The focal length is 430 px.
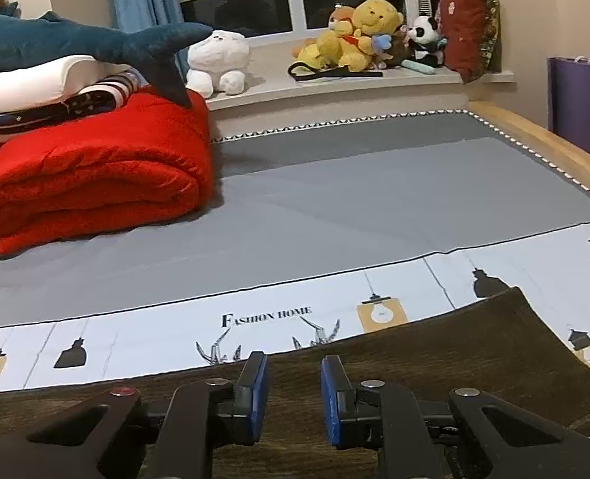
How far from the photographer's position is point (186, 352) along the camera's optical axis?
0.538 metres

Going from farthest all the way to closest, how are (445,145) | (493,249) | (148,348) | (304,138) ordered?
(304,138) > (445,145) > (493,249) > (148,348)

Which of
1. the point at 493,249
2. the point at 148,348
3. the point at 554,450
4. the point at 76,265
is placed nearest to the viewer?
the point at 554,450

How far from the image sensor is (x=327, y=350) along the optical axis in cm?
50.4

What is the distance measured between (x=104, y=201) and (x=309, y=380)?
62.0cm

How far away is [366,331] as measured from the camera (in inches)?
20.78

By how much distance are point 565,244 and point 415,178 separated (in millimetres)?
384

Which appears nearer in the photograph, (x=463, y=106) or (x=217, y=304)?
(x=217, y=304)

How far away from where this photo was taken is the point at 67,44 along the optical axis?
2.827ft

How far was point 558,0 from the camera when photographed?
1108 mm

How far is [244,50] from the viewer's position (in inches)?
51.50

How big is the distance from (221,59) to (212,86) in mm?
92

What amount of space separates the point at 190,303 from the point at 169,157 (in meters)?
0.337

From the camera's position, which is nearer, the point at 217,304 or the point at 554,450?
the point at 554,450

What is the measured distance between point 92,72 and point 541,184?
1.047 meters

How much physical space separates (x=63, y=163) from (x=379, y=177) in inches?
26.58

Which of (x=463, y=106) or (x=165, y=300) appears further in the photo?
(x=463, y=106)

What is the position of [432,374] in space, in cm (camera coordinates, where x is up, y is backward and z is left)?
(-14.8, -44.4, -15.3)

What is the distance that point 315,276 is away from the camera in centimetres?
64.8

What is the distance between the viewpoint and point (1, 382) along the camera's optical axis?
0.512 meters

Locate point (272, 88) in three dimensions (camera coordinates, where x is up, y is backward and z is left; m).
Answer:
(0.485, -1.327, 0.073)

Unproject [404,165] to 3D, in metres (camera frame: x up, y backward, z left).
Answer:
(0.178, -0.988, -0.257)

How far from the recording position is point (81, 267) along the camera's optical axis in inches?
30.97
